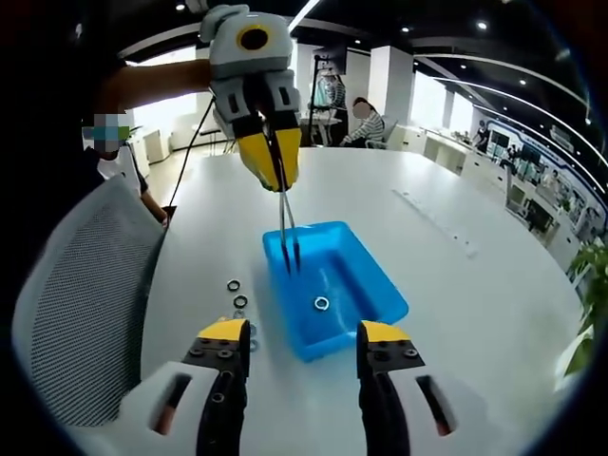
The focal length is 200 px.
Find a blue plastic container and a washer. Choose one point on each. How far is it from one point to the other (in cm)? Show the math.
Blue plastic container: at (340, 273), depth: about 27.8 cm
Washer: at (321, 303), depth: about 23.7 cm
Difference in the image plane: about 4.2 cm
Depth difference = 27.8 - 23.7 = 4.1 cm
Total distance = sqrt(difference in the image plane^2 + depth difference^2) = sqrt(4.2^2 + 4.1^2) = 5.9 cm
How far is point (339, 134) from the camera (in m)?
2.34
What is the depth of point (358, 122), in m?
2.33
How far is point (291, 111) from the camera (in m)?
0.14
